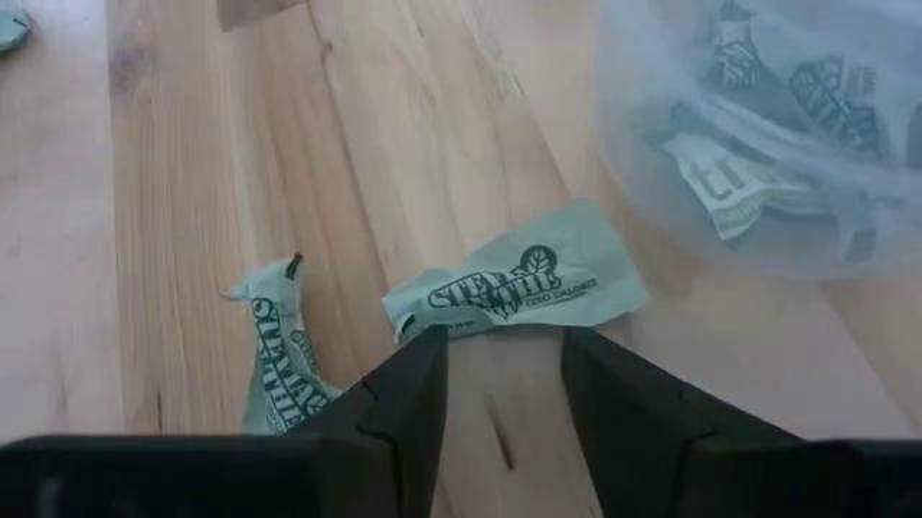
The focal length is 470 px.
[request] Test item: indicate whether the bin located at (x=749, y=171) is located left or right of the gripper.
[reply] right
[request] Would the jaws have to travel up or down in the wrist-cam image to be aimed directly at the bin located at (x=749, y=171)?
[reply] up
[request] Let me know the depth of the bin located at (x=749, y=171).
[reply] 100 millimeters
